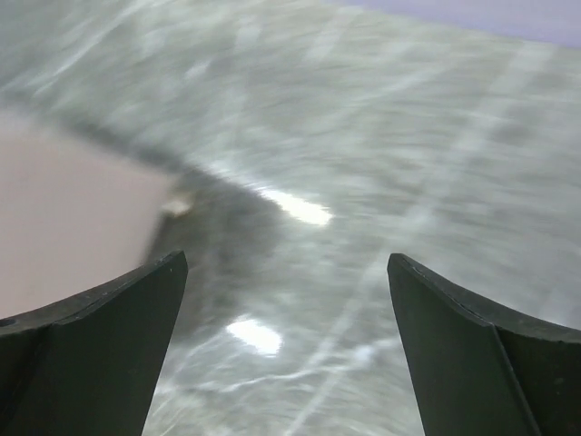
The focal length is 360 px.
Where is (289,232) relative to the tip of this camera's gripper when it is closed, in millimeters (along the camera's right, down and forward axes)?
(-2, -5, 156)

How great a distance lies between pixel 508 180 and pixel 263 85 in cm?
21.5

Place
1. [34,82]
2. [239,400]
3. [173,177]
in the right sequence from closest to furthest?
[239,400] < [173,177] < [34,82]

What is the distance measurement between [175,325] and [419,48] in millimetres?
319

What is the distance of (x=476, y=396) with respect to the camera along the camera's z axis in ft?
0.249

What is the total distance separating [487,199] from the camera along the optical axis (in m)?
0.266

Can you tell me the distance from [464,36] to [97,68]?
13.91 inches

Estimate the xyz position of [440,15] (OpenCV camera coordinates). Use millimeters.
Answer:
(114, -159, 280)

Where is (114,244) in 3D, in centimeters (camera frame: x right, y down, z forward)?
(-18.0, 2.8, 35.1)

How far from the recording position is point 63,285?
363mm

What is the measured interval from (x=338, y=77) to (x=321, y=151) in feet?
0.211

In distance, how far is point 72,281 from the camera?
36.1 cm

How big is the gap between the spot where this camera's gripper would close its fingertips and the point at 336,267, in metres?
0.150

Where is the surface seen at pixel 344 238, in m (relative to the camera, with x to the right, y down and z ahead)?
(0.038, 0.018, 0.292)

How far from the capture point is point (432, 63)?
0.283 m

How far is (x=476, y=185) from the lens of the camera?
0.269 meters

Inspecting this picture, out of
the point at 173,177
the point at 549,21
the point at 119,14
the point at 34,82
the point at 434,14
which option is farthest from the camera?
the point at 34,82

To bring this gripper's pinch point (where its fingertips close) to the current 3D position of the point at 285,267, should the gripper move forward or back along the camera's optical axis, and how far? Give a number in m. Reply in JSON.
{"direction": "forward", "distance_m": 0.155}

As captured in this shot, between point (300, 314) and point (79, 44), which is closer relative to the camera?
point (300, 314)

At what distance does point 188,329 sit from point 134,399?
228 millimetres

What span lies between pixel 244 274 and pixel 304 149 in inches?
4.74

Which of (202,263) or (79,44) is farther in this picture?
(79,44)

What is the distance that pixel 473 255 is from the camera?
26.6 centimetres

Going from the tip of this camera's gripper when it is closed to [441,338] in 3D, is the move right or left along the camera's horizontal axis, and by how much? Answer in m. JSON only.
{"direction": "right", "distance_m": 0.044}

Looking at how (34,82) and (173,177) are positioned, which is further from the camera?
(34,82)

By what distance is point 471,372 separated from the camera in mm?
78

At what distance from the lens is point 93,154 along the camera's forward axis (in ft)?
1.196
